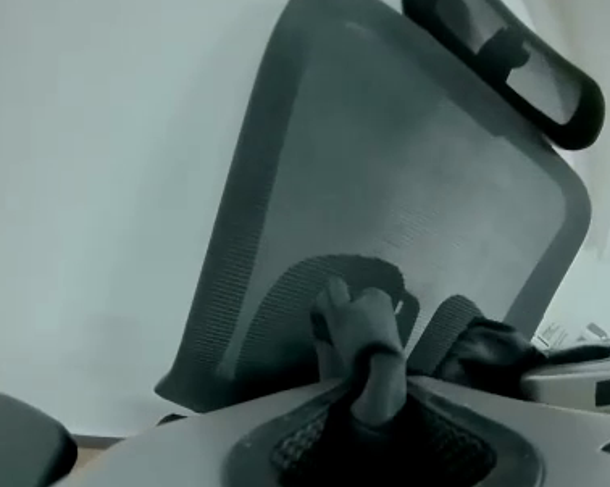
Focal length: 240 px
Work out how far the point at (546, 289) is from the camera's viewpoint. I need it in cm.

It's about 25.0 cm away.

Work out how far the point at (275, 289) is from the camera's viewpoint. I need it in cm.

It's about 23.1 cm away.

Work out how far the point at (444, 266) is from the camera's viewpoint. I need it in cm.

It's about 24.3 cm away.

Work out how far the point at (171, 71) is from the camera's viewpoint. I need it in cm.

It's about 21.6 cm away.

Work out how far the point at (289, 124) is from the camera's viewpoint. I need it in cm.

It's about 21.9 cm away.

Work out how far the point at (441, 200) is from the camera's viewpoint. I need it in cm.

It's about 23.8 cm away.

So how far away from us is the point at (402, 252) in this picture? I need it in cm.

Roughly 23.7 cm from the viewpoint.

